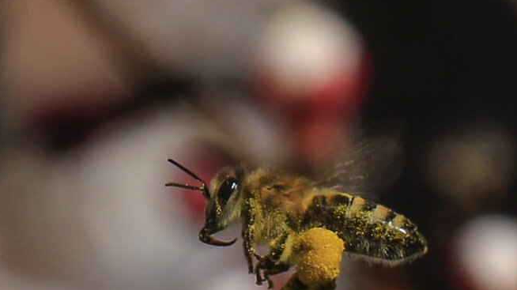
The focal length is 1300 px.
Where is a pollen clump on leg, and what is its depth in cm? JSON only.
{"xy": [319, 257], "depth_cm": 7.6}
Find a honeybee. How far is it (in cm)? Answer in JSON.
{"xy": [299, 231], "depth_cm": 8.0}
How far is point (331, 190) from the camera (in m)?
0.082
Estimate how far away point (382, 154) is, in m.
0.082
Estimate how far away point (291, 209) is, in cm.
8.0
